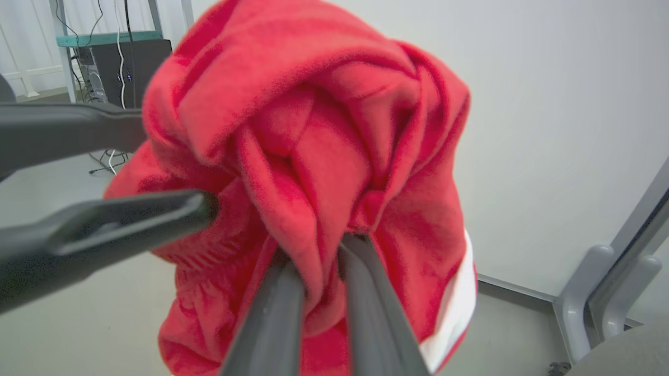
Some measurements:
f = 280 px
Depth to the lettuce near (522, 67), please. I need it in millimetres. Not found
At which pixel can you see a red cloth, and how far away, in millimetres? (308, 153), 76 millimetres
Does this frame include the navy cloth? No
